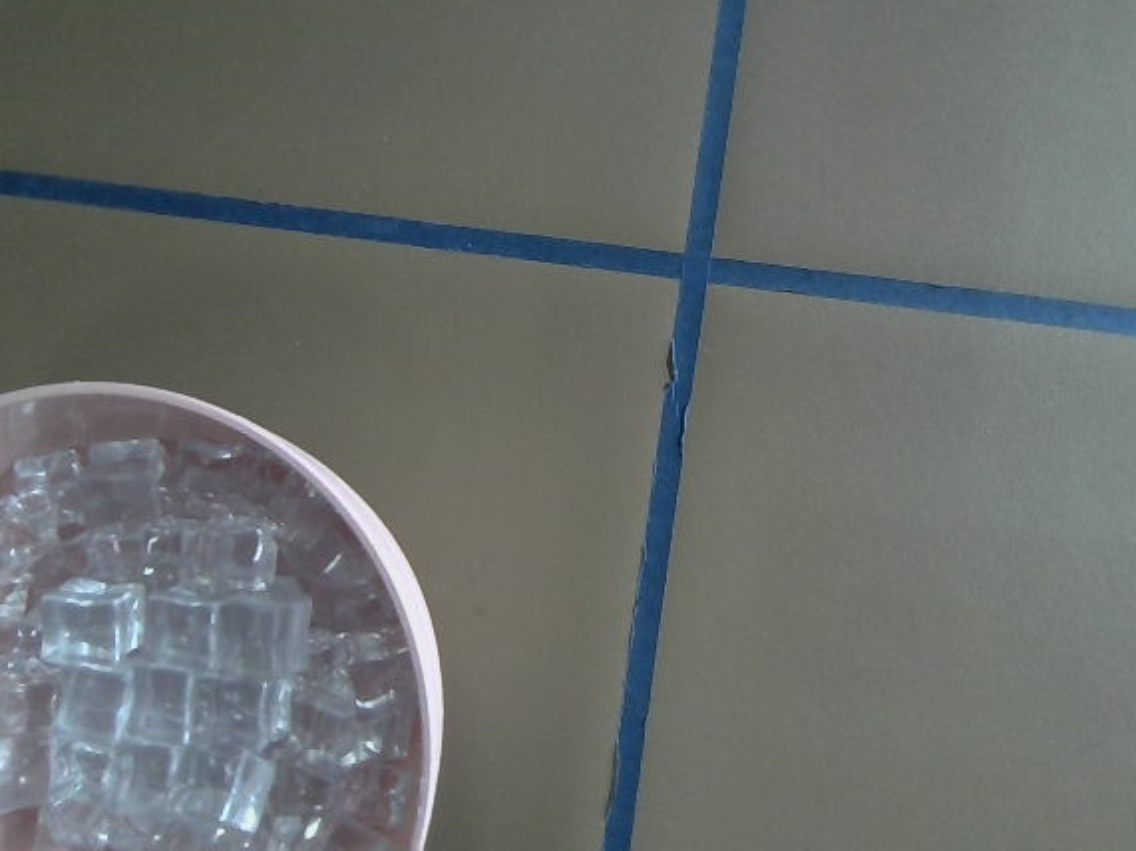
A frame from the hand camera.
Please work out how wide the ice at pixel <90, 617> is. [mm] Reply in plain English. The ice at pixel <90, 617>: about 32mm.
